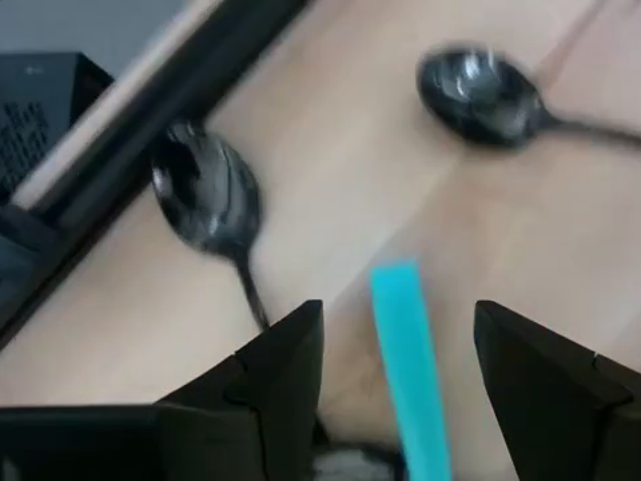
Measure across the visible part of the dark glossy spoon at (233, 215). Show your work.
Real span ≈ 3.2 cm
Edges: (196, 249), (258, 193)
Span in the image = sqrt((258 - 196)^2 + (249 - 193)^2) = 84 px
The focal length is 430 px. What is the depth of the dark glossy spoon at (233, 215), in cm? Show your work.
Depth = focal length * real span / span in the image = 430 * 3.2 / 84 = 16.4 cm
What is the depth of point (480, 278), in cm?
16.7
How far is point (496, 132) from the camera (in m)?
0.161
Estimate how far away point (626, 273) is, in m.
0.163
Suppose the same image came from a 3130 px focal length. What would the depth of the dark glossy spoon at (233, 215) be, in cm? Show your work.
Depth = focal length * real span / span in the image = 3130 * 3.2 / 84 = 119.2 cm
